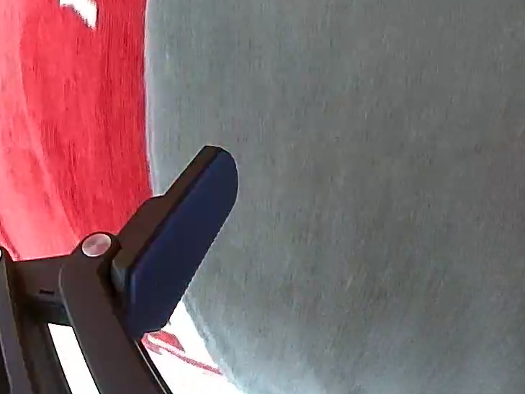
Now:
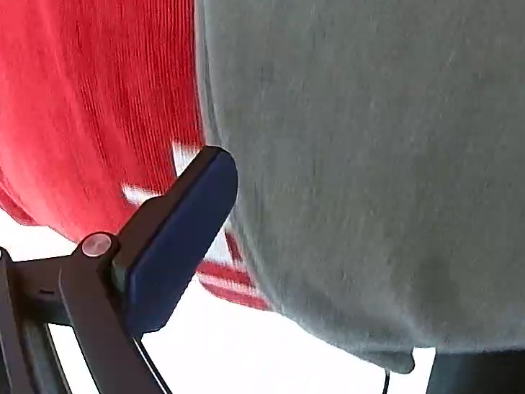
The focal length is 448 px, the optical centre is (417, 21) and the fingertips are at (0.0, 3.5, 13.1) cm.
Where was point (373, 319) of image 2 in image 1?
out of view
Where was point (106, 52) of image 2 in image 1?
[97, 214]
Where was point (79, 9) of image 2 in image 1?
[70, 177]
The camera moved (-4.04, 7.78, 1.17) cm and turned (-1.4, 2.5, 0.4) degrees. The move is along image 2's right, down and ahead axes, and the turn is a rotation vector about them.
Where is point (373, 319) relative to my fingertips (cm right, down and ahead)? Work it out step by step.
In image 1: out of view, so can't triangulate
Depth ≈ 14.6 cm
Right of the camera ≈ -1.7 cm
Down from the camera ≈ 11.6 cm
Offset = (right, down, depth) − fingertips = (-1.7, 11.6, 14.6) − (0.0, 3.5, 13.1) = (-1.7, 8.1, 1.5) cm
Between the fingers? no
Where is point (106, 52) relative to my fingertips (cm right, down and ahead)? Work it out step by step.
In image 1: (97, 214)
Lens distortion: too large to triangulate
Depth ≈ 14.1 cm
Right of the camera ≈ -11.9 cm
Down from the camera ≈ 1.2 cm
Offset = (right, down, depth) − fingertips = (-11.9, 1.2, 14.1) − (0.0, 3.5, 13.1) = (-11.9, -2.3, 1.0) cm
Between the fingers? no
